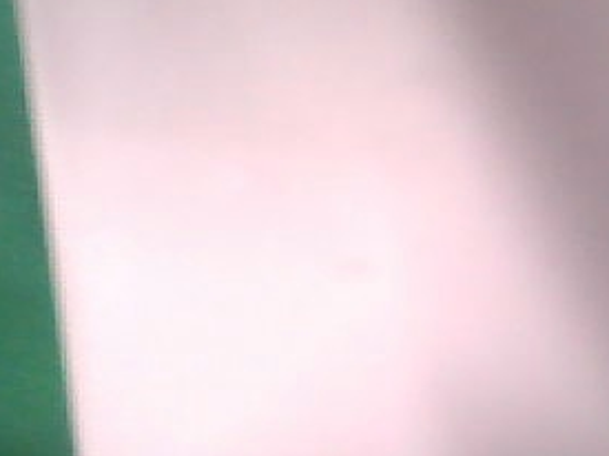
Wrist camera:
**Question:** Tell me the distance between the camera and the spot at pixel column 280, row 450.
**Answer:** 2.8 inches

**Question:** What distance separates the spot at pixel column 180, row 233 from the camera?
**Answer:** 2.7 inches

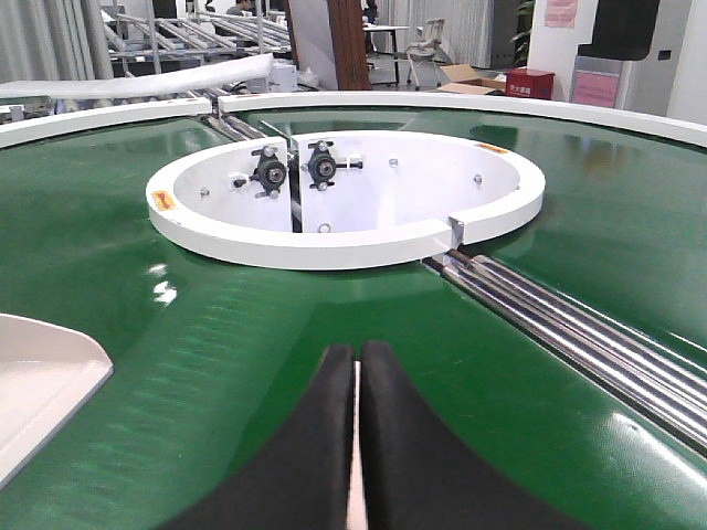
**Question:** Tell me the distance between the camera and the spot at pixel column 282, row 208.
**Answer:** 45.3 inches

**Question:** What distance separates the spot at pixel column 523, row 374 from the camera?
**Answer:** 19.0 inches

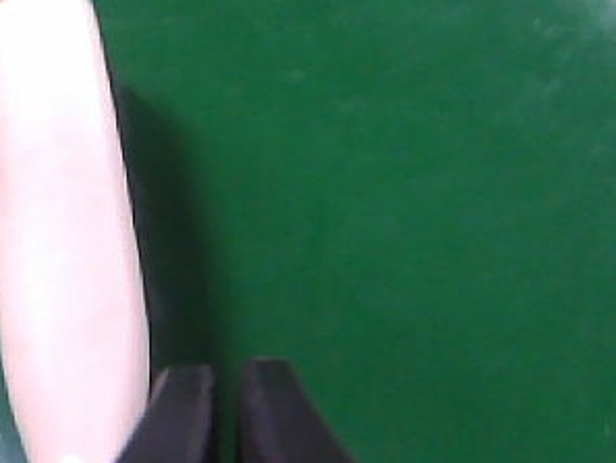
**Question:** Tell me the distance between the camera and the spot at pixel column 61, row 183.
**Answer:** 10.6 inches

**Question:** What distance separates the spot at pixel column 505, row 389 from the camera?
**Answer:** 12.0 inches

